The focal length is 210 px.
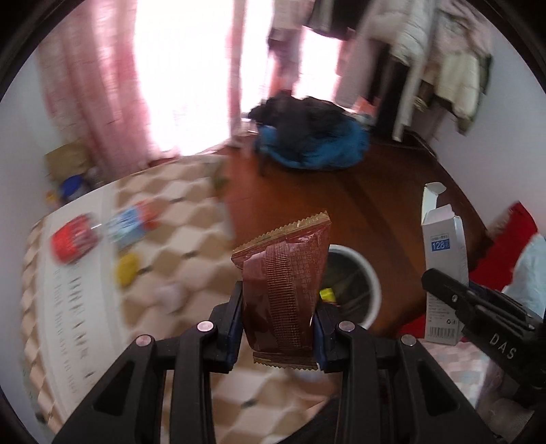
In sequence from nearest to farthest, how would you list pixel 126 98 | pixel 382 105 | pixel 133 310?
1. pixel 133 310
2. pixel 126 98
3. pixel 382 105

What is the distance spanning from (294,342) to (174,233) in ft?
0.973

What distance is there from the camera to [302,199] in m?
0.954

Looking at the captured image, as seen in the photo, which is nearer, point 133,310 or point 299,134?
point 133,310

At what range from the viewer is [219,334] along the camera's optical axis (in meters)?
0.074

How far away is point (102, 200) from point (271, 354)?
18.19 inches

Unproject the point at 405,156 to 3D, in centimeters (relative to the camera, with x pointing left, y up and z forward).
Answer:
(-101.8, 58.8, 132.0)

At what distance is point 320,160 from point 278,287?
0.952 meters

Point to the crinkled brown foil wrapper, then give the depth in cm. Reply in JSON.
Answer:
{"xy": [285, 287], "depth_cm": 8.8}

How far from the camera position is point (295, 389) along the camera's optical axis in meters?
0.241

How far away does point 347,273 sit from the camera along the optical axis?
1.894 ft

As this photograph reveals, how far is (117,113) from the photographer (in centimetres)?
56.9

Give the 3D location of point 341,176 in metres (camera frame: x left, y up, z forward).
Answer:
(-0.363, 0.304, 1.071)

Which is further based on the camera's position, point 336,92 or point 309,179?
point 309,179

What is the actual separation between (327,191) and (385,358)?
99.3 cm

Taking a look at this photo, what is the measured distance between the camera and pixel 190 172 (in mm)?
396

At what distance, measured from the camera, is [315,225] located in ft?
0.303

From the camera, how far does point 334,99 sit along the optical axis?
2.582 ft
